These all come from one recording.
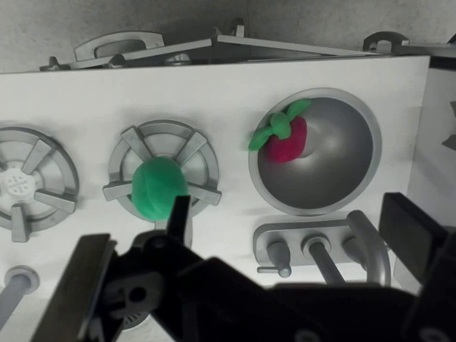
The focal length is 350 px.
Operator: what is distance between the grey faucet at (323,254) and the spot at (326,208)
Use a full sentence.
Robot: The grey faucet at (323,254) and the spot at (326,208) sit about 58 mm from each other.
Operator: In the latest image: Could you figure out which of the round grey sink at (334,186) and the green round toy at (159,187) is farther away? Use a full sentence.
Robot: Comparing how far the round grey sink at (334,186) and the green round toy at (159,187) are from the camera, the farther is the round grey sink.
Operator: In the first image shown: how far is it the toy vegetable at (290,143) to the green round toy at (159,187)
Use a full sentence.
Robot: The distance from the toy vegetable at (290,143) to the green round toy at (159,187) is 160 mm.
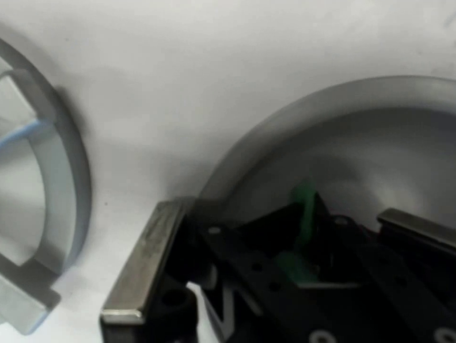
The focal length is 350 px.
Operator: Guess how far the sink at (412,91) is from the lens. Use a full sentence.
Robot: The sink at (412,91) appears at a camera distance of 123 mm.
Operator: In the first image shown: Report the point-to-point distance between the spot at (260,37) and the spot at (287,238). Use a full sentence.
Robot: The actual distance between the spot at (260,37) and the spot at (287,238) is close to 532 mm.
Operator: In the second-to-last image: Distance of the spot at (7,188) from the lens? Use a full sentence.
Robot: The depth of the spot at (7,188) is 406 mm.
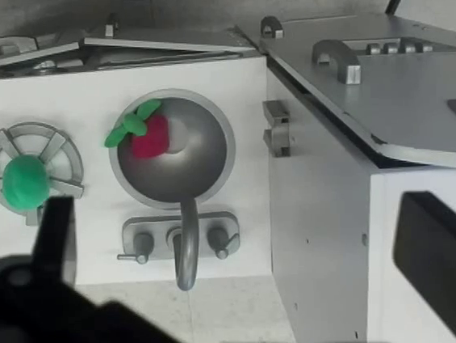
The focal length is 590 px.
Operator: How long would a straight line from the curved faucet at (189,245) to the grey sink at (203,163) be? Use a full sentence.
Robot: Measured point to point, the curved faucet at (189,245) and the grey sink at (203,163) are 178 mm apart.
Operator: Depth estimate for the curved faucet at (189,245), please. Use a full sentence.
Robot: Looking through the camera, the curved faucet at (189,245) is about 627 mm away.
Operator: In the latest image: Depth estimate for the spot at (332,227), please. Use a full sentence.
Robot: From where the picture was taken, the spot at (332,227) is about 503 mm away.
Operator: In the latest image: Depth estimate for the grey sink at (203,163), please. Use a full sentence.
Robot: The grey sink at (203,163) lies at roughly 780 mm from the camera.
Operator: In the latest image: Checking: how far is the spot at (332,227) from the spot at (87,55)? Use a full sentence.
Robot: The real-world distance between the spot at (332,227) and the spot at (87,55) is approximately 456 mm.
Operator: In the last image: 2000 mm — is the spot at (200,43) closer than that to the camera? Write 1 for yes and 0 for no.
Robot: 1
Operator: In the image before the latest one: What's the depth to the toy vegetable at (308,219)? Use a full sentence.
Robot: The estimated depth of the toy vegetable at (308,219) from the camera is 132 mm.
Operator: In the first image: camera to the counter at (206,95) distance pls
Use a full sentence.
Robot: The distance from the camera to the counter at (206,95) is 391 mm.
